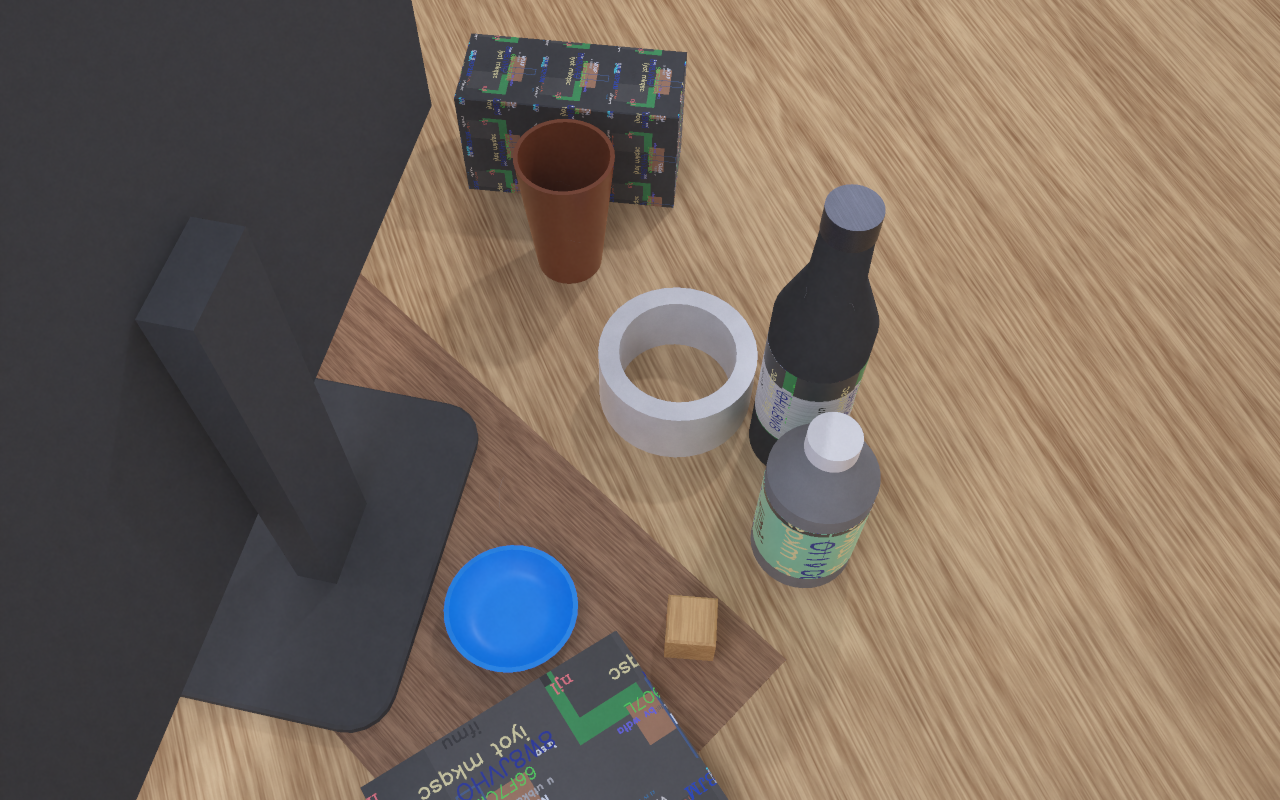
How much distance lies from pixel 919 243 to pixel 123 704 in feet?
1.988

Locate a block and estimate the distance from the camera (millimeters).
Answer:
(691, 627), 658 millimeters

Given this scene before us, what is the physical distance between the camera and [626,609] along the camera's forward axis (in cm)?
69.4

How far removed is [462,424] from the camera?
747 mm

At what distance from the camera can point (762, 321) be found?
80.6 cm

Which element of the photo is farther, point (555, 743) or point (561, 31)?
point (561, 31)

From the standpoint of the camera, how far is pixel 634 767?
62.4cm

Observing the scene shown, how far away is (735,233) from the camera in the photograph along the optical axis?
33.34 inches

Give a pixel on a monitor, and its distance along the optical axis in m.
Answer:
(201,378), 0.492 m

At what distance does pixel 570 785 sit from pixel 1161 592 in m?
0.381

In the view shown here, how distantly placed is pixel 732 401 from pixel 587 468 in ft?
0.348

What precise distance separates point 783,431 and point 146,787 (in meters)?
0.418

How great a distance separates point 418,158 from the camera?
2.889ft

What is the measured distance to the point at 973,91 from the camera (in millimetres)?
926

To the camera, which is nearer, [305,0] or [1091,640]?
[305,0]

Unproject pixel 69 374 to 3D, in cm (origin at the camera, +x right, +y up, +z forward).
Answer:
(-21.3, 1.0, 42.5)

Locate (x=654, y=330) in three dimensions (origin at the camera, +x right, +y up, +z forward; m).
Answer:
(0.010, 0.047, 0.776)

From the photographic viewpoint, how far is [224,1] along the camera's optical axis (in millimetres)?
485
